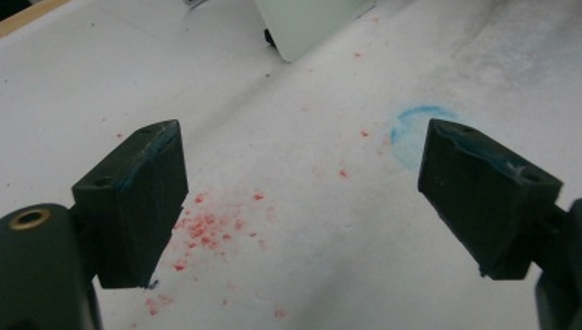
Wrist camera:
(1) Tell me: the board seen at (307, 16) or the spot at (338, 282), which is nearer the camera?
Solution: The spot at (338, 282)
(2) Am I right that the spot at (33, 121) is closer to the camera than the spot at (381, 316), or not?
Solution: Nope
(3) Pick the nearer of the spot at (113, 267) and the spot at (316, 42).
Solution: The spot at (113, 267)
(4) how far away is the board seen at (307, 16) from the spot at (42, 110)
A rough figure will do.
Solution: 8 inches
